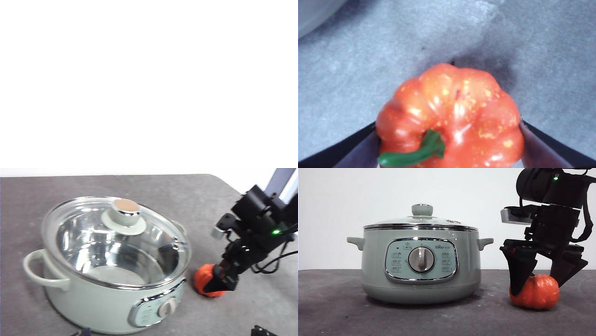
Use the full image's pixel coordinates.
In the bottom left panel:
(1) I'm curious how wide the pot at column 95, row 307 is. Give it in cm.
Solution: 24.4
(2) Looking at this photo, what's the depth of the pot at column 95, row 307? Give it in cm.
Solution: 36.1
